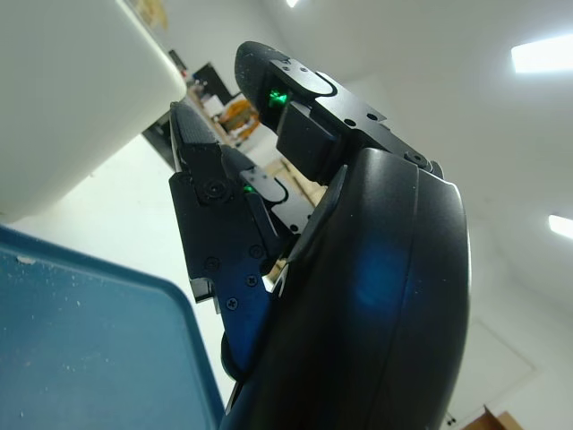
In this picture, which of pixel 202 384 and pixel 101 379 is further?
pixel 202 384

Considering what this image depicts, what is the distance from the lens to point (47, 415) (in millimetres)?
134

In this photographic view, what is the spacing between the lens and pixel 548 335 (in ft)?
9.544

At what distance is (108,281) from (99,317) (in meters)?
0.037

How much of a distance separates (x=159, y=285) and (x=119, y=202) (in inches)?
4.84

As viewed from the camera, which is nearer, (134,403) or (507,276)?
(134,403)

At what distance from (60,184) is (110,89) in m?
0.088

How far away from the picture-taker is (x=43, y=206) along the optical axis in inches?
8.40

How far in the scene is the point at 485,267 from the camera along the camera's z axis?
350.3 cm

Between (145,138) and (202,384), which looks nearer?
(202,384)

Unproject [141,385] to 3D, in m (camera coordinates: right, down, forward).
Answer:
(-0.099, 0.128, 0.195)

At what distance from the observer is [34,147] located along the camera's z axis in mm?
174

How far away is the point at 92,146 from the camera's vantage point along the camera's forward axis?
19.5 centimetres

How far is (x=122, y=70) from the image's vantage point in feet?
0.549

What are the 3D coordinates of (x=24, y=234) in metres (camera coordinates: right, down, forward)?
(-0.177, 0.017, 0.186)

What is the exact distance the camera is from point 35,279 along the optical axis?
0.177 meters

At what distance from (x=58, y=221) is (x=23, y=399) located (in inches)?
5.84

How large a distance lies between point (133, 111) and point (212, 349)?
9.89 inches

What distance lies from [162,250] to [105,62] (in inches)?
9.31

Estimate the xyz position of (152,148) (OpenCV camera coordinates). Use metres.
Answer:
(-0.260, -0.130, 0.562)

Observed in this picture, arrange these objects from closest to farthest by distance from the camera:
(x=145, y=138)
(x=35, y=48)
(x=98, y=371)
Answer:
1. (x=35, y=48)
2. (x=98, y=371)
3. (x=145, y=138)

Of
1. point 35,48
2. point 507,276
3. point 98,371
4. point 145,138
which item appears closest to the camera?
point 35,48

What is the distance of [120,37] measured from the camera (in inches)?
6.14
